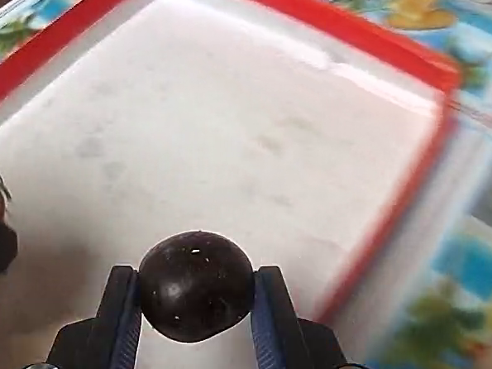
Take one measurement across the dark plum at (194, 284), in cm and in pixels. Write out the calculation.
True size ≈ 2.5 cm
Endpoints: (171, 237), (218, 332)
Size in pixels = √((218 − 171)² + (332 − 237)²) = 106 px
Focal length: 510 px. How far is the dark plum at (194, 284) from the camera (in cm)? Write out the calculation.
Distance = focal length × true size / size in pixels = 510 × 2.5 / 106 = 12.0 cm
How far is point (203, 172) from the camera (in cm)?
22.4
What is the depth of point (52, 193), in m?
0.231
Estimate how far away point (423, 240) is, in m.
0.189
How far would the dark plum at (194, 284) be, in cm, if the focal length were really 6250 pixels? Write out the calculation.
Distance = focal length × true size / size in pixels = 6250 × 2.5 / 106 = 147.4 cm
